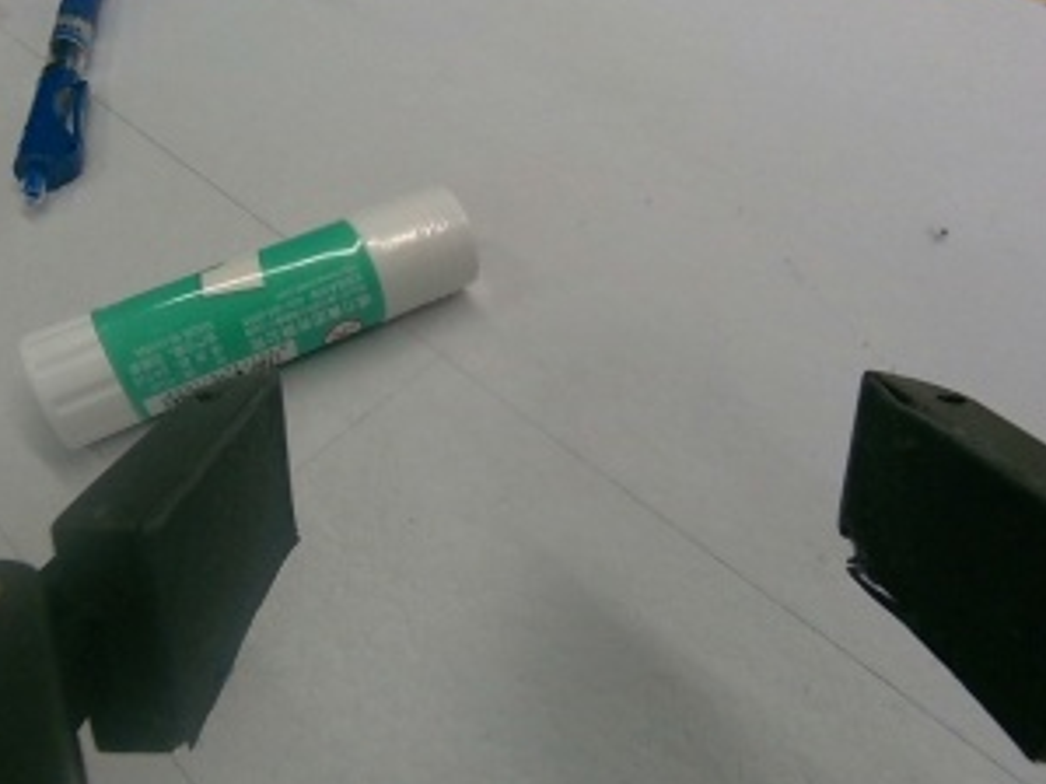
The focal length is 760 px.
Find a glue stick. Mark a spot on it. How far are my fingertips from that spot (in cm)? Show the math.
Where the fingertips would meet: pixel (559, 417), depth ≈ 11.2 cm
Glue stick: pixel (253, 309), depth ≈ 15.8 cm
Ahead = object depth - fingertip depth = 15.8 - 11.2 = 4.6 cm
Right of the fingertips ≈ -6.0 cm
Down from the fingertips ≈ -2.0 cm
Total distance = √(ahead² + right² + down²) = √(4.6² + (-6.0)² + (-2.0)²) = 7.8 cm
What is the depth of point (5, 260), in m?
0.20
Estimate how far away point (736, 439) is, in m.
0.17
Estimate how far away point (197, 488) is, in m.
0.07
